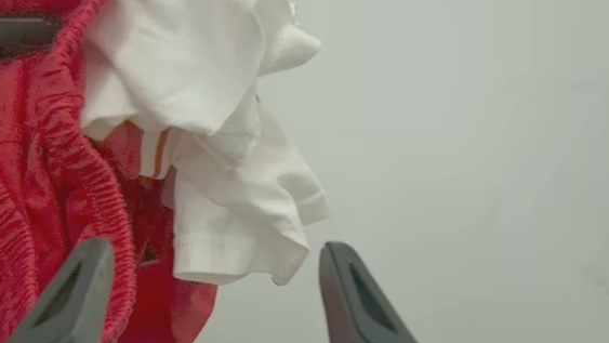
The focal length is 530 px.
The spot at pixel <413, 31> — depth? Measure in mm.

563 millimetres.

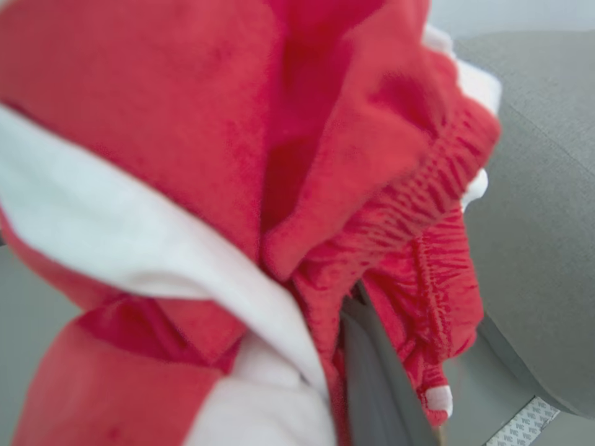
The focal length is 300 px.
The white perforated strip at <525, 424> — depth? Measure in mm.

437 millimetres.

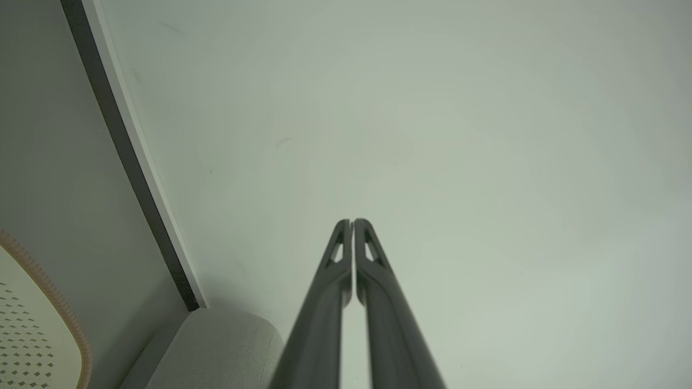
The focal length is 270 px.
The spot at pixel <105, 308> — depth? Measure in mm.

541 millimetres.

